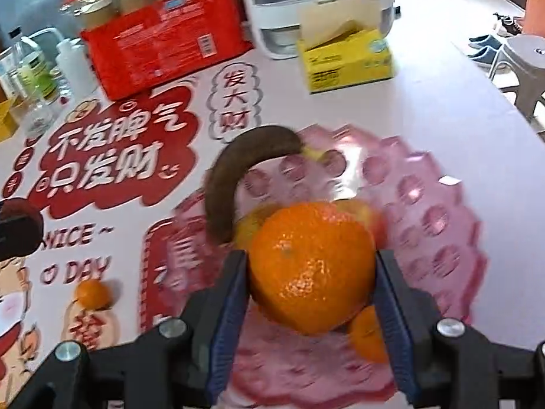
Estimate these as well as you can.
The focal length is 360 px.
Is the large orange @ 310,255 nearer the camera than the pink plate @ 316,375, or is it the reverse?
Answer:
the large orange
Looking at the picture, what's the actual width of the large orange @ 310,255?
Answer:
1.5 in
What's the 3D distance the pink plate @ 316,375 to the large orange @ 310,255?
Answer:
7.6 in
